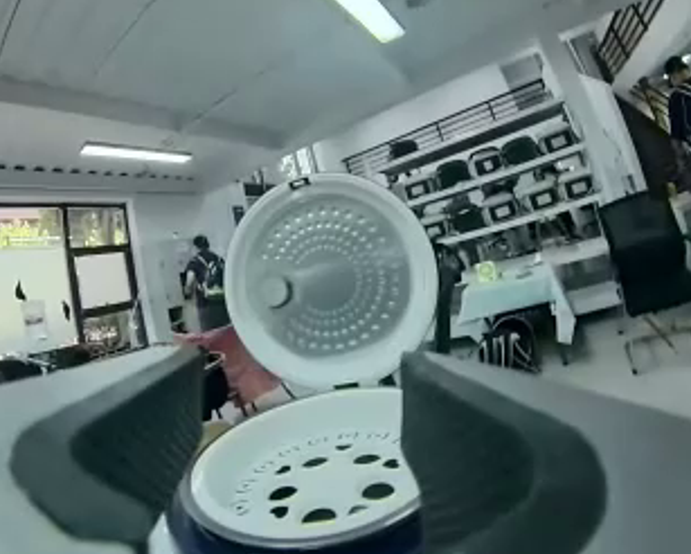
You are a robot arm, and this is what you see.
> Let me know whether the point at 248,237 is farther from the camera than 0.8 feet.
yes
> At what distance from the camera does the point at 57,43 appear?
about 4 feet
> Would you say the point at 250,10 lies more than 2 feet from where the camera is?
yes
